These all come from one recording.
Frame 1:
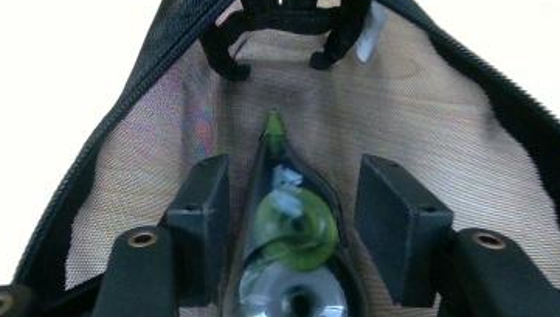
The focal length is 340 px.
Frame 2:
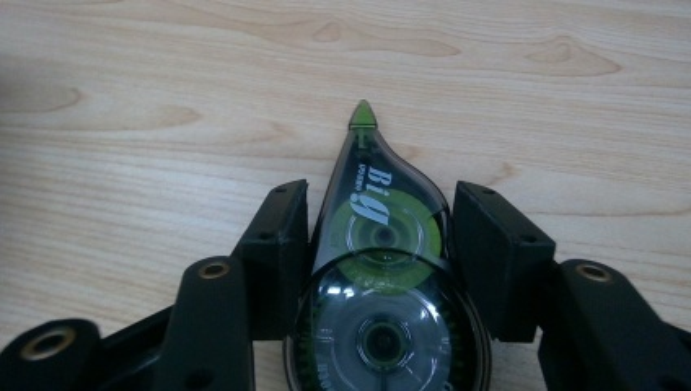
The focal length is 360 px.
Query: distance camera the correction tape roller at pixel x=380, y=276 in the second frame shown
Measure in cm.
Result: 7.8 cm
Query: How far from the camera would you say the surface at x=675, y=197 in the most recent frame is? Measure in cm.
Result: 11.8 cm
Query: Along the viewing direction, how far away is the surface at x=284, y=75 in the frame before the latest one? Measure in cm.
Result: 16.3 cm
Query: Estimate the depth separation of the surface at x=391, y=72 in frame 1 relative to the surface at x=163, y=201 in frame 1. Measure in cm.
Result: 2.5 cm
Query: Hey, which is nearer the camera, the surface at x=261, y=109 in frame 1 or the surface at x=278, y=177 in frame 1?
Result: the surface at x=278, y=177 in frame 1
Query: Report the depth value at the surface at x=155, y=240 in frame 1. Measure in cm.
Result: 6.6 cm
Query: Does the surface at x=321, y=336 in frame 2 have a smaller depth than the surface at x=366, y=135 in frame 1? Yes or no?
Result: yes
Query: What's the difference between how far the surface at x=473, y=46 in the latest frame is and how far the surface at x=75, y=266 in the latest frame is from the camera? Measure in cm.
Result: 4.7 cm
